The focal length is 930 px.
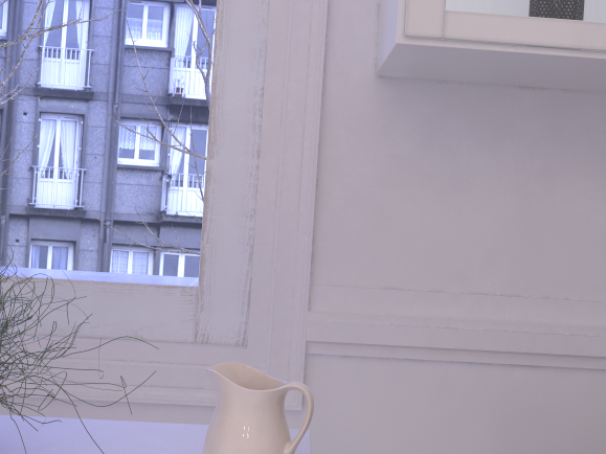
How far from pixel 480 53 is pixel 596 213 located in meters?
0.53

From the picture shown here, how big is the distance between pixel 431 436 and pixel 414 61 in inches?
28.8

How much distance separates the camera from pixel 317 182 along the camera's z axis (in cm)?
178

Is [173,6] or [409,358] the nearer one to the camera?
[409,358]

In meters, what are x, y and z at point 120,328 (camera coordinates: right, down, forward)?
(-0.35, 0.20, 1.82)

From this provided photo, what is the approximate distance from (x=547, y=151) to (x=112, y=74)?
3.70 meters

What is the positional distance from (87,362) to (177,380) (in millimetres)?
172

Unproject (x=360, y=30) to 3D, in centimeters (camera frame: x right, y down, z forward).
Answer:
(11, -38, 177)

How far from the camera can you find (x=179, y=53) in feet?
16.7

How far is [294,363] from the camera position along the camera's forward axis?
178 cm

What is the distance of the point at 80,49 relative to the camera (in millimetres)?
5086

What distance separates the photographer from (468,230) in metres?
1.79

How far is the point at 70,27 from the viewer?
16.7ft

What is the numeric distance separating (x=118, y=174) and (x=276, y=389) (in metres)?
4.10

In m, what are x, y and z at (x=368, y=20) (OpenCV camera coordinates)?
(0.13, -0.40, 1.77)

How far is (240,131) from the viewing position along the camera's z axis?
181cm

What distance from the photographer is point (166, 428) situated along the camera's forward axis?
1478 millimetres

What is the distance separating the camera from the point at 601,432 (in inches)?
70.9

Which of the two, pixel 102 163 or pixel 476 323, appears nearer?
pixel 476 323

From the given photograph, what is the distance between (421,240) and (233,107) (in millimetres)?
446

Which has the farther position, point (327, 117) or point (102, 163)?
point (102, 163)
